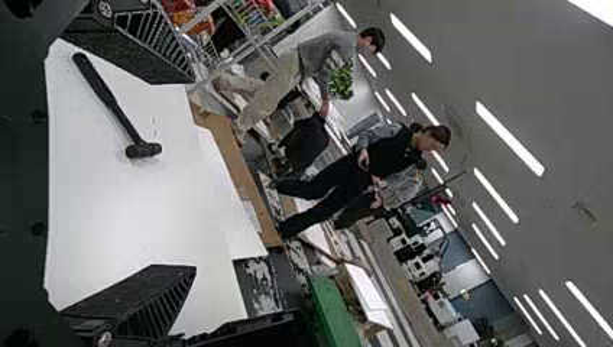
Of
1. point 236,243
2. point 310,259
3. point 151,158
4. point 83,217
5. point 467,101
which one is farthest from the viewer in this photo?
point 467,101

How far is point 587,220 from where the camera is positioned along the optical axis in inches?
133.63

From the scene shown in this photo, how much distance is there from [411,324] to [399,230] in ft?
10.68

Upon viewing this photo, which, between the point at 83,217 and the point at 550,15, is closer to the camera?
the point at 83,217

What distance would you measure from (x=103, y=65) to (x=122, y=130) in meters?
0.16

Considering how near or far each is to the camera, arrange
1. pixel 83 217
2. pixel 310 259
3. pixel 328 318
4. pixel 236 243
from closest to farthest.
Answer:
pixel 83 217 < pixel 236 243 < pixel 328 318 < pixel 310 259

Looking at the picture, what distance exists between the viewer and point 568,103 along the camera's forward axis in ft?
8.75

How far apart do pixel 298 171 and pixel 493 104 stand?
263.6 centimetres

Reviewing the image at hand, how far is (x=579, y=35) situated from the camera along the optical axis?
218.0 centimetres

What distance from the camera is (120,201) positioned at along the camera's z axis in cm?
45.0

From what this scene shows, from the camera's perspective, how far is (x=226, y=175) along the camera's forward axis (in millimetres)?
2398

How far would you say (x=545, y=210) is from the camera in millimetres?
4327

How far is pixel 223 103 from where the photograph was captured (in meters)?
3.32

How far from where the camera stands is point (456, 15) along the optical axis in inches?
141.93

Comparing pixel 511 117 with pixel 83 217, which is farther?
pixel 511 117

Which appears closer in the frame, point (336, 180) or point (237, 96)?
point (336, 180)

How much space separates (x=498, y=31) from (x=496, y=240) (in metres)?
6.38

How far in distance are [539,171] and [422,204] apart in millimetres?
3189

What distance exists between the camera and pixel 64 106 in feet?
1.49

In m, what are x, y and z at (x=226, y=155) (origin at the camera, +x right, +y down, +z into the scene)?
(-0.702, -0.138, 2.591)

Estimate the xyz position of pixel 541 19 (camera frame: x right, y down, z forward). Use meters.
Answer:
(1.791, -1.190, 2.424)

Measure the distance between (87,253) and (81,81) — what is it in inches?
12.31

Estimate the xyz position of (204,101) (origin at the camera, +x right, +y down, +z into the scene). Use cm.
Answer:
(-98.5, -64.8, 289.1)
